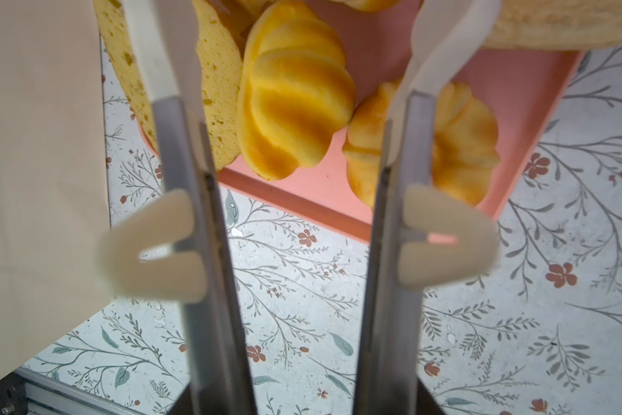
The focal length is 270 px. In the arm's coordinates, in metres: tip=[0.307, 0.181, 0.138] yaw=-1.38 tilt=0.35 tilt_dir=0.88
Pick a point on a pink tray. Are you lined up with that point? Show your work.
Pink tray: pixel (519, 81)
Going straight down, the gripper lands at: (337, 228)
Offset right in the picture ≈ 0.107 m
Offset up in the picture ≈ 0.092 m
Picture right, in the arm's axes = (cos(yaw), sin(yaw)) = (cos(-1.38), sin(-1.38)) = (0.190, -0.982)
Picture up, in the arm's axes = (-sin(yaw), cos(yaw)) = (0.982, 0.190)
Move = offset right · picture right + offset up · picture up = 0.107 · (0.190, -0.982) + 0.092 · (0.982, 0.190) = (0.111, -0.088) m
New position = tip + move = (0.307, 0.181) + (0.111, -0.088) = (0.418, 0.093) m
Distance to move = √(0.111² + (-0.088)²) = 0.142 m
Lined up (within 0.02 m)? 0.142 ≥ 0.02, so no
